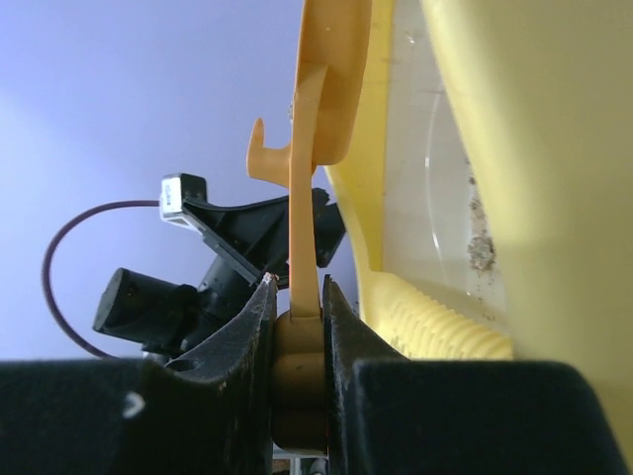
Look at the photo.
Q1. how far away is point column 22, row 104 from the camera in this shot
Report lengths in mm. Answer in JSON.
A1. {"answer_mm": 742}

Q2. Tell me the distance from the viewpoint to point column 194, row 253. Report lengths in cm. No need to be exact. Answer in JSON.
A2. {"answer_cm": 78}

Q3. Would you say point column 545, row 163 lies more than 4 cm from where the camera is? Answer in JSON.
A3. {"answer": true}

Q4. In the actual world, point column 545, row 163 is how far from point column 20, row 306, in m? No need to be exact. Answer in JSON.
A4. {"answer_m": 0.93}

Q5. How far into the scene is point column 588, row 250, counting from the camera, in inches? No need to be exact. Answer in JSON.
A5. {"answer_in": 3}

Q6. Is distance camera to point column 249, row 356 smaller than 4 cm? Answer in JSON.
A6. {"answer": false}

